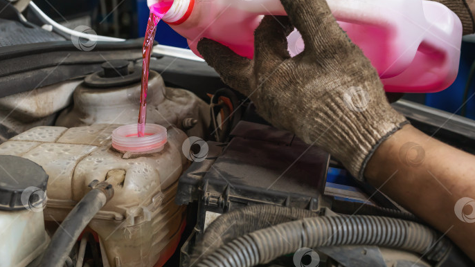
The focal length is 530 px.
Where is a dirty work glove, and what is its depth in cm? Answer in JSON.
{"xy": [312, 81], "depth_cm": 46.6}
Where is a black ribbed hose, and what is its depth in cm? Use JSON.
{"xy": [244, 224], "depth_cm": 43.9}
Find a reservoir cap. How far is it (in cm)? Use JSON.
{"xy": [9, 183], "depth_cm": 42.0}
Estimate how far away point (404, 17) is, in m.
0.510
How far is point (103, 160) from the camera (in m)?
0.528
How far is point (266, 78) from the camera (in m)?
0.492
